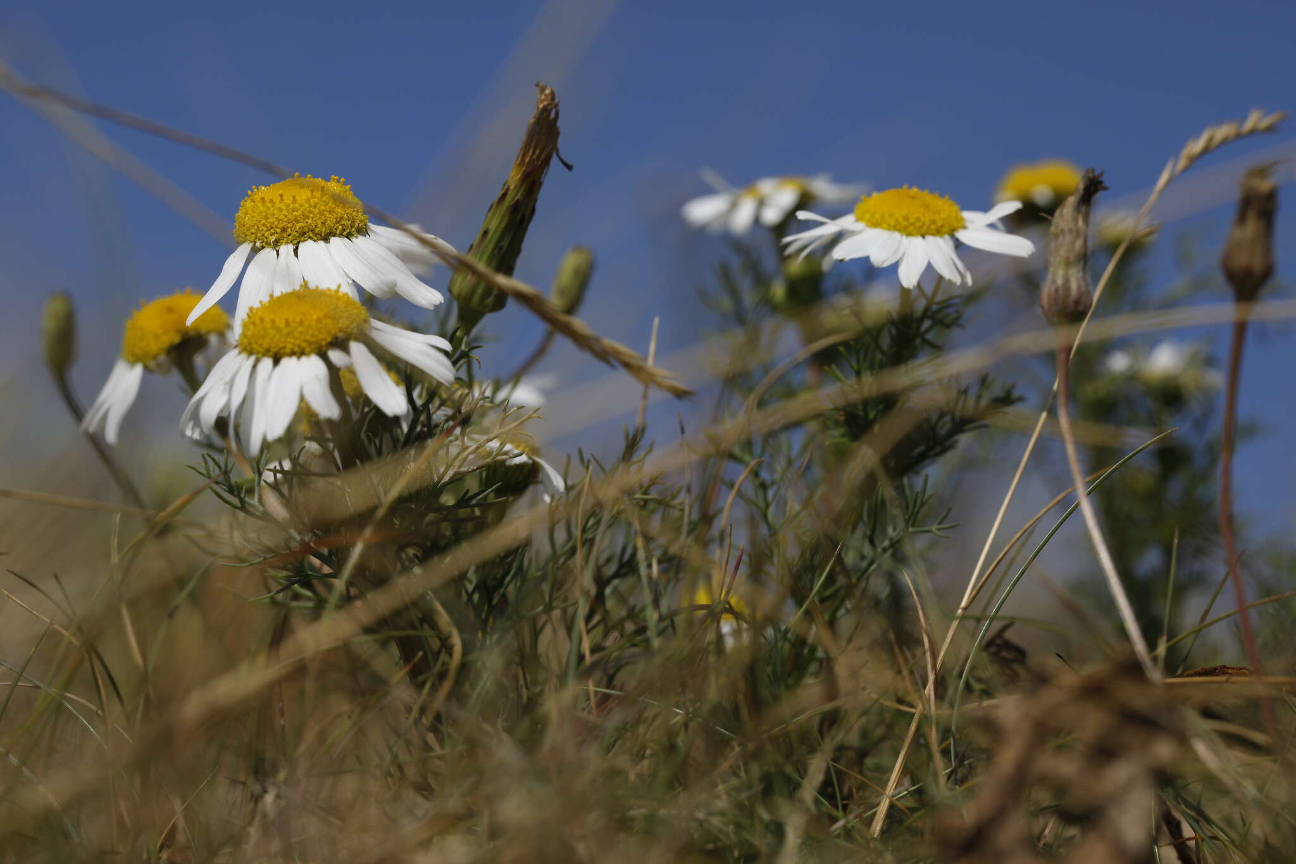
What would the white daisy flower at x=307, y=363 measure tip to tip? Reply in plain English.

The longest visible dimension of the white daisy flower at x=307, y=363 is 3.3 cm.

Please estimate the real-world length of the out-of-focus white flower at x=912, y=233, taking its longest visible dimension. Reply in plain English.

Judging from the image, the out-of-focus white flower at x=912, y=233 is about 4.5 cm long.

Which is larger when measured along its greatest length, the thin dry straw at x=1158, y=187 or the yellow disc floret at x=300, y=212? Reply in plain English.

Physically, out of the yellow disc floret at x=300, y=212 and the thin dry straw at x=1158, y=187, the larger is the thin dry straw.

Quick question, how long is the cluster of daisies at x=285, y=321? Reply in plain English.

Taking its longest dimension, the cluster of daisies at x=285, y=321 measures about 5.5 cm.

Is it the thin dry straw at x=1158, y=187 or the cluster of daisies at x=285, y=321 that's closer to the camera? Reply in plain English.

The nearer to the camera, of the thin dry straw at x=1158, y=187 and the cluster of daisies at x=285, y=321, is the cluster of daisies.

